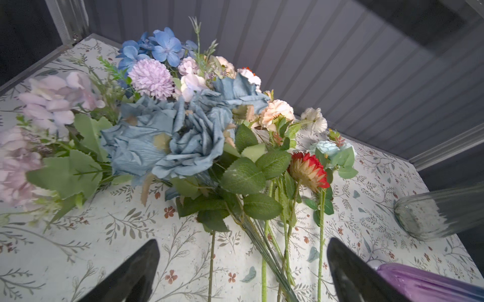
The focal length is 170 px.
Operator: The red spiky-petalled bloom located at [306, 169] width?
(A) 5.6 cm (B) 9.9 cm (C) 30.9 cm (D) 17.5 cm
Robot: A
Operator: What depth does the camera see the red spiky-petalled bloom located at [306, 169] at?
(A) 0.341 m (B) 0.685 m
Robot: A
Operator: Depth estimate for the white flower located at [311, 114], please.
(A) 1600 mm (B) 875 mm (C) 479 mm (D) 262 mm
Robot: C
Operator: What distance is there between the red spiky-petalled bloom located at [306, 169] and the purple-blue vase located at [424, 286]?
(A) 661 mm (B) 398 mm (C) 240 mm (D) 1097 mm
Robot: C
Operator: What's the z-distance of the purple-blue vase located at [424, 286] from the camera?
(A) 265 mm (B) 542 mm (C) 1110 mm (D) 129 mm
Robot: A
